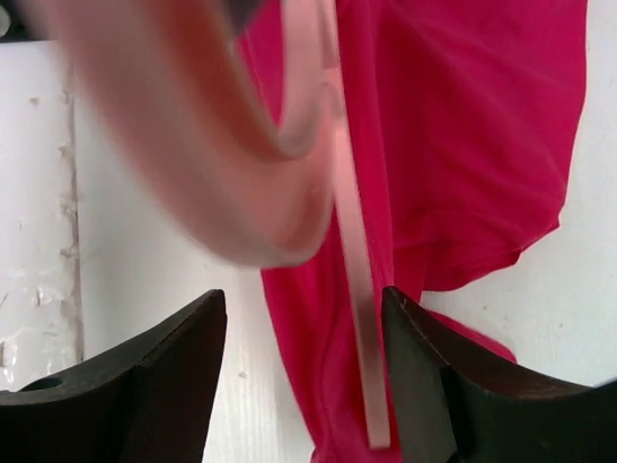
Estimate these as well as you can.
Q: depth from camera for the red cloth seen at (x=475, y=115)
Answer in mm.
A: 324
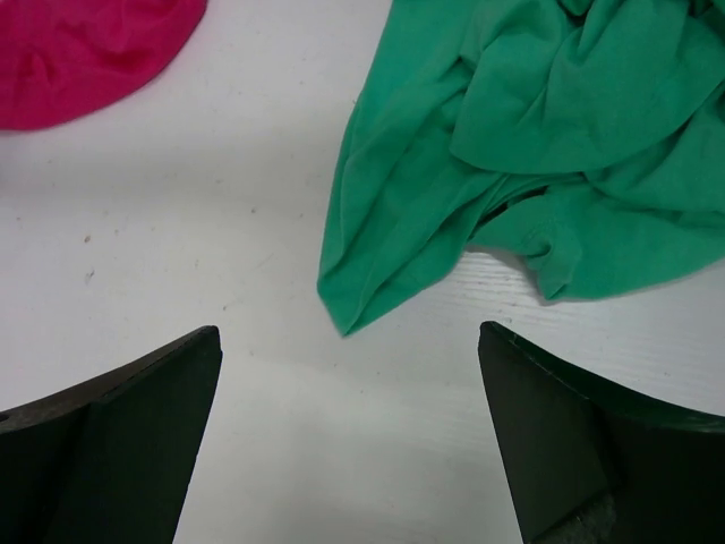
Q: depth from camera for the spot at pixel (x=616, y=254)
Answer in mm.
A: 218
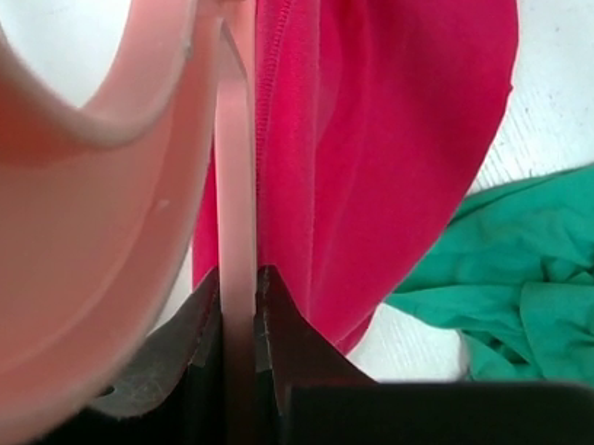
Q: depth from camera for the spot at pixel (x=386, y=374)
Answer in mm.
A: 418
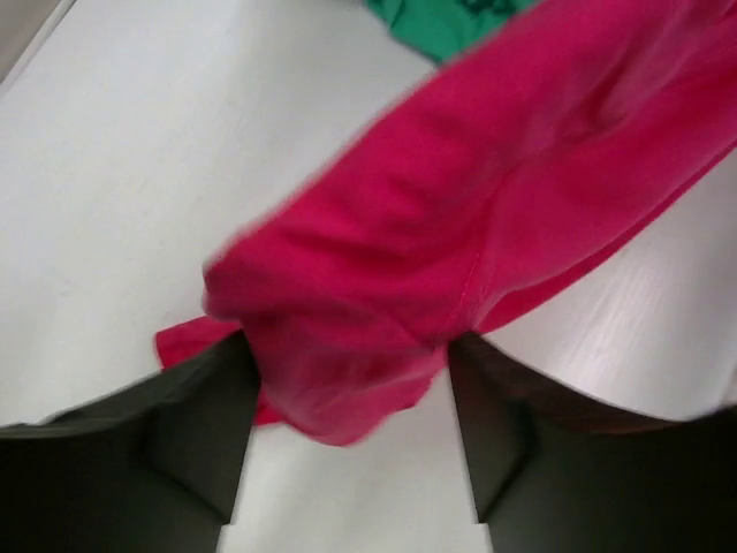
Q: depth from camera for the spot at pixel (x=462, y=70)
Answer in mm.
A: 114
